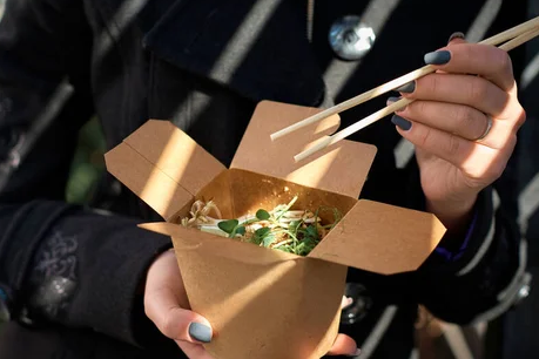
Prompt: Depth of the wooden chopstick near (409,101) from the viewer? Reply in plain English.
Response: From the viewpoint of this photo, the wooden chopstick near (409,101) is 65 cm away.

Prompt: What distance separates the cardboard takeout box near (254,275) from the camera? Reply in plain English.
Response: The distance between the lens and the cardboard takeout box near (254,275) is 66 cm.

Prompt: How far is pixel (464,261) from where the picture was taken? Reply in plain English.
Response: Pixel (464,261) has a depth from the camera of 78 cm.

